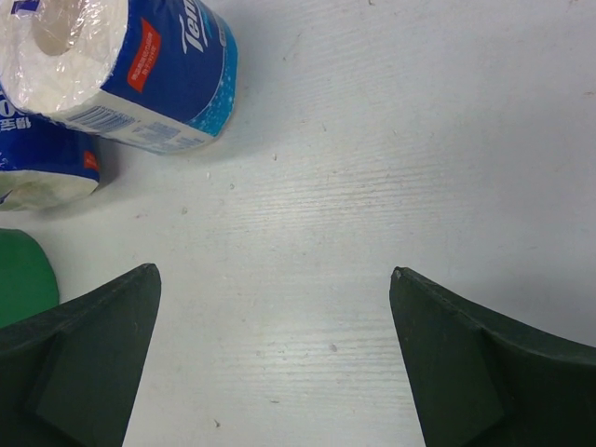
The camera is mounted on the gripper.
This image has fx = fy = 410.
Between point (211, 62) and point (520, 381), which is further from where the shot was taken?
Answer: Point (211, 62).
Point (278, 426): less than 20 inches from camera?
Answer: Yes.
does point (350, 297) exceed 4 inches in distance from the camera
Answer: Yes.
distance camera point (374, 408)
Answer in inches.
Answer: ~9.9 inches.
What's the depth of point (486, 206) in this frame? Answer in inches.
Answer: ~9.2 inches.
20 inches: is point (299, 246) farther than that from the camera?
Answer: No.
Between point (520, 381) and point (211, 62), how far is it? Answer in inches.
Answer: ~9.3 inches.
